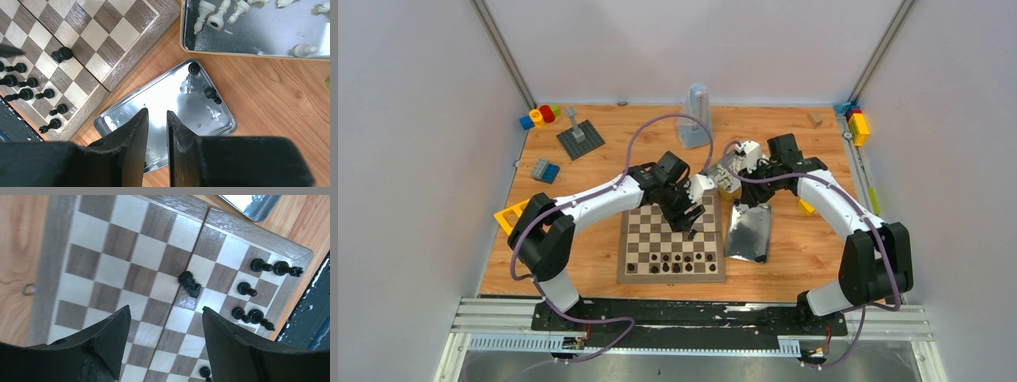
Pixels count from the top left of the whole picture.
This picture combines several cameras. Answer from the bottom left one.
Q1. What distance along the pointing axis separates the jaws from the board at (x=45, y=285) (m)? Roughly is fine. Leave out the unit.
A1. 0.03

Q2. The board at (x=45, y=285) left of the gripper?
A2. yes

